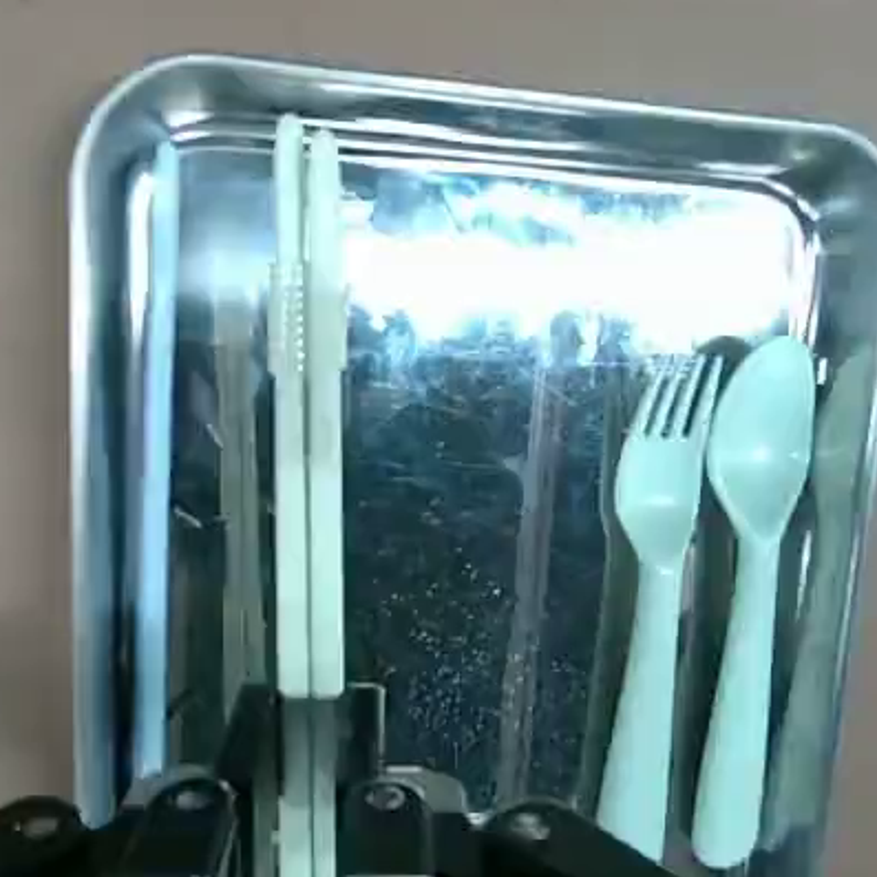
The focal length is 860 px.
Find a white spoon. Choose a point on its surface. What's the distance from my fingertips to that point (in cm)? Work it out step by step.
Where the fingertips would meet: pixel (314, 732), depth ~ 15.6 cm
White spoon: pixel (752, 577), depth ~ 23.0 cm
Forward = object depth - fingertip depth = 23.0 - 15.6 = 7.4 cm
Right of the fingertips ~ 11.4 cm
Down from the fingertips ~ -1.7 cm
Distance = sqrt(forward**2 + right**2 + down**2) = sqrt(7.4**2 + 11.4**2 + (-1.7)**2) = 13.7 cm
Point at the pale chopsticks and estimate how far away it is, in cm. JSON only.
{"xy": [305, 467], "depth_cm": 14.1}
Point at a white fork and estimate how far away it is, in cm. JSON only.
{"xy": [654, 577], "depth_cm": 22.8}
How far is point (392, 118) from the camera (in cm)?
19.6
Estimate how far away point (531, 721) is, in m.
0.229
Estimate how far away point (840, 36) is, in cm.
22.4
